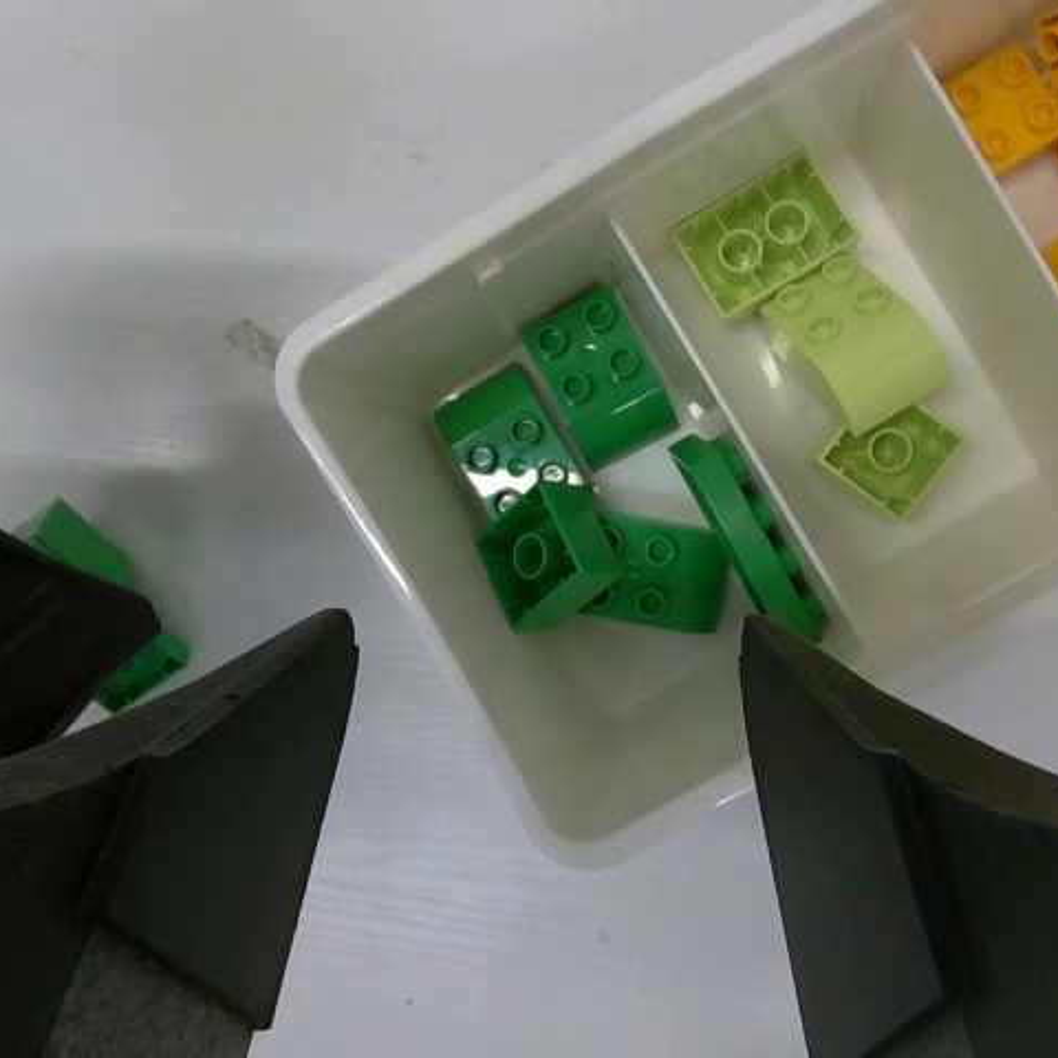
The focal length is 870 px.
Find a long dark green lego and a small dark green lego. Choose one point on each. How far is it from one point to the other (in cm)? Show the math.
Long dark green lego: pixel (497, 428), depth ≈ 26.4 cm
Small dark green lego: pixel (589, 353), depth ≈ 26.1 cm
Offset in the image plane ≈ 3.6 cm
Depth offset = 26.4 − 26.1 = 0.3 cm
Total distance = √(offset in the image plane² + depth offset²) = √(3.6² + 0.3²) = 3.6 cm
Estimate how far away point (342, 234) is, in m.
0.291
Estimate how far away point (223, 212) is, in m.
0.293
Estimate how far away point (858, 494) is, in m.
0.257
